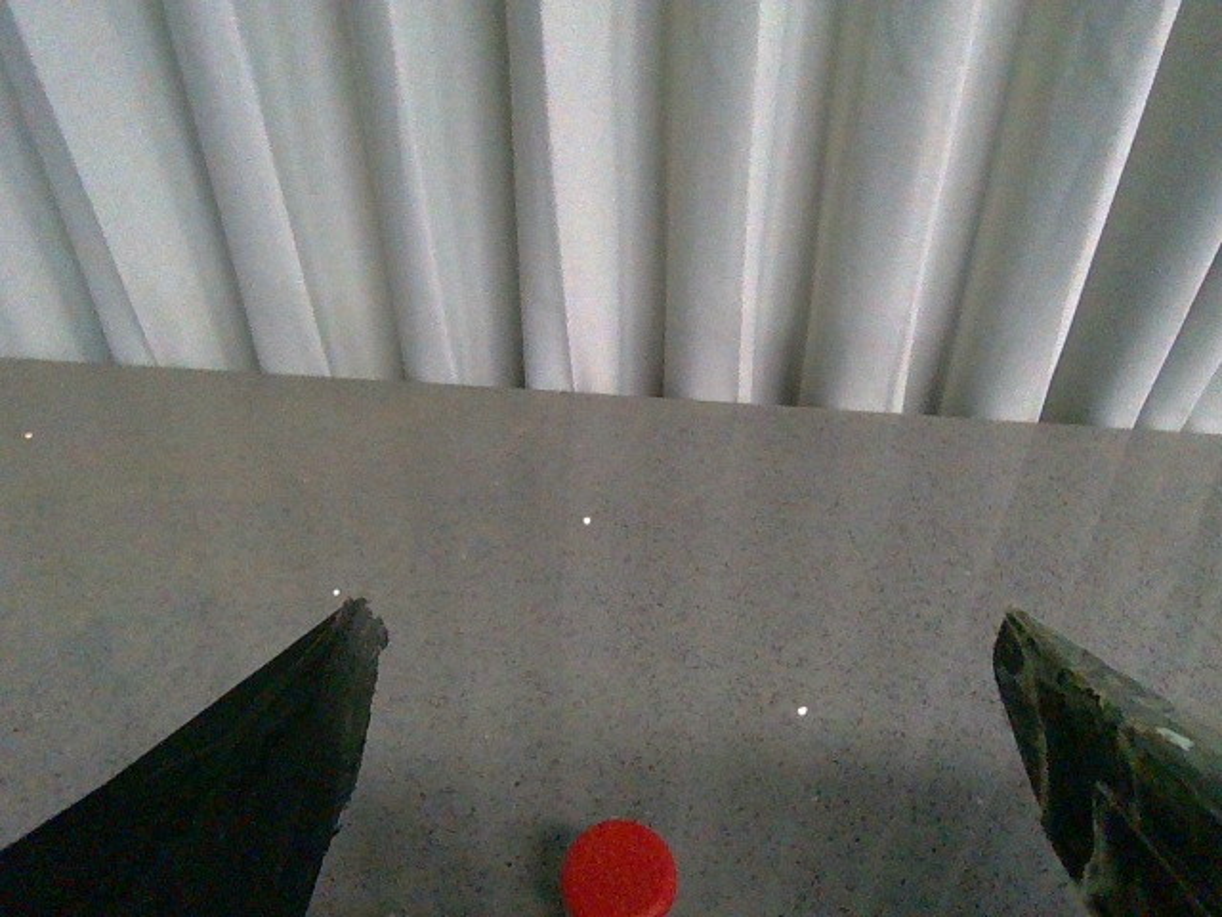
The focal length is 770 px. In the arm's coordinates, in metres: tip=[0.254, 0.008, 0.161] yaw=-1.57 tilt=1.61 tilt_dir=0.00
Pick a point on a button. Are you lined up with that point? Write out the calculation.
Button: pixel (621, 868)
Where the gripper would land, going straight down: below the image
Gap right in the image ≈ -0.001 m
Gap up in the image ≈ 0.078 m
Image right, in the arm's axes = (cos(yaw), sin(yaw)) = (cos(-1.57), sin(-1.57)) = (0.001, -1.000)
Image up, in the arm's axes = (-sin(yaw), cos(yaw)) = (1.000, 0.001)
Move = gap right · image right + gap up · image up = -0.001 · (0.001, -1.000) + 0.078 · (1.000, 0.001) = (0.078, 0.001) m
Target = tip + move = (0.254, 0.008) + (0.078, 0.001) = (0.332, 0.009) m
Distance to move = √(0.078² + 0.001²) = 0.078 m
Lined up (within 0.02 m)? 0.078 ≥ 0.02, so no
